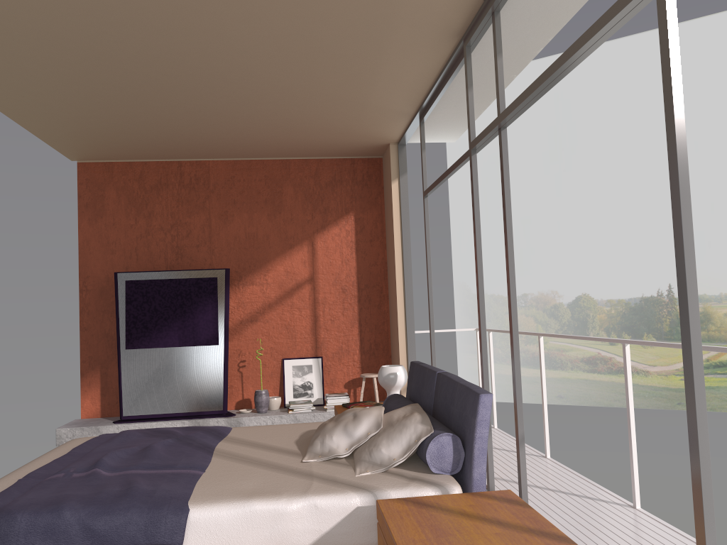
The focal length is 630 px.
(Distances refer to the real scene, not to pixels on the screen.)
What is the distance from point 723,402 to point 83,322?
19.6 meters

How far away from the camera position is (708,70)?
20.3 meters

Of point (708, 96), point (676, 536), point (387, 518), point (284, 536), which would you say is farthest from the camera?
point (708, 96)

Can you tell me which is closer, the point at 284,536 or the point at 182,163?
the point at 284,536

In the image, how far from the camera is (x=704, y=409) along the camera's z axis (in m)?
1.94

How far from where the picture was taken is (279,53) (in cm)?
443

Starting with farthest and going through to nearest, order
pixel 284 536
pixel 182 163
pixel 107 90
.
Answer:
pixel 182 163
pixel 107 90
pixel 284 536

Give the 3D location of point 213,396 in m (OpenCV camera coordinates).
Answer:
(-1.59, 1.31, 6.65)

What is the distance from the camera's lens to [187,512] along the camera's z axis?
100 inches

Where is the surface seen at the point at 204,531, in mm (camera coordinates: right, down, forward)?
(-642, 1048, 2549)

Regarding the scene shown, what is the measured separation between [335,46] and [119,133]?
2.83 metres

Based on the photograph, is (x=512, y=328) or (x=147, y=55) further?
(x=147, y=55)

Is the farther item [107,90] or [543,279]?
[543,279]

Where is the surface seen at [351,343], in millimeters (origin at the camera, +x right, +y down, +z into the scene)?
(-145, 822, 7328)

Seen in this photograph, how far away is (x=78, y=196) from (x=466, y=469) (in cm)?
588

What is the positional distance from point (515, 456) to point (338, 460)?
8.16ft

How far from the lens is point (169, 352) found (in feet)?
21.9

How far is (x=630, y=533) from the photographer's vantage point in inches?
133

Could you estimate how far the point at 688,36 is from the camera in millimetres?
20631

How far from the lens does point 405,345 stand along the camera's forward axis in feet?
22.3

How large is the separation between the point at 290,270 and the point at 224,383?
1.49m

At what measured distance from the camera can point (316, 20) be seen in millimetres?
3958

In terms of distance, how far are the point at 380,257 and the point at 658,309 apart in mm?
16572
